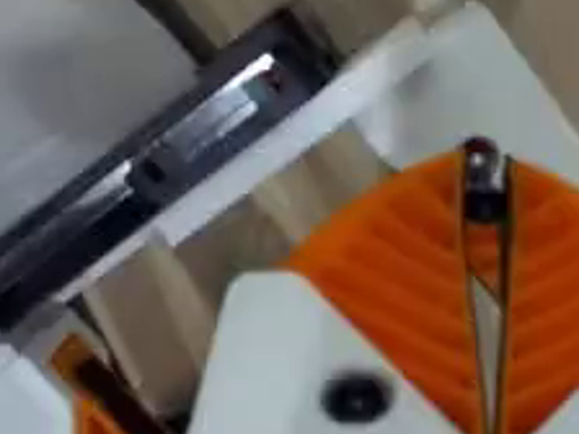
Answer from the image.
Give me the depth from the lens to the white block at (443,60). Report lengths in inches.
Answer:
about 8.2 inches
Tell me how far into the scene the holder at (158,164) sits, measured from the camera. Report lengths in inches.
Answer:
about 8.1 inches
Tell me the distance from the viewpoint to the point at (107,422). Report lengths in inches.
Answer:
about 9.7 inches
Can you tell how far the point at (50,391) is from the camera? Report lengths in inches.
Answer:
about 9.4 inches
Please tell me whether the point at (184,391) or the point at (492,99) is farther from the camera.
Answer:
the point at (184,391)
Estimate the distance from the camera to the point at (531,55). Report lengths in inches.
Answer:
about 14.5 inches
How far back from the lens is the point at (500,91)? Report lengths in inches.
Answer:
about 8.2 inches
